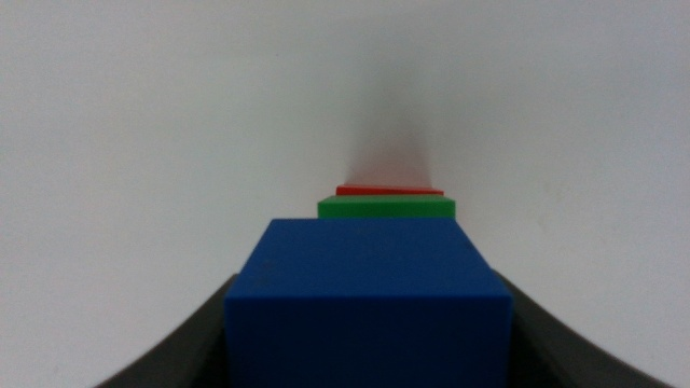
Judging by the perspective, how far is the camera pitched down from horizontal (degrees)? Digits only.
87
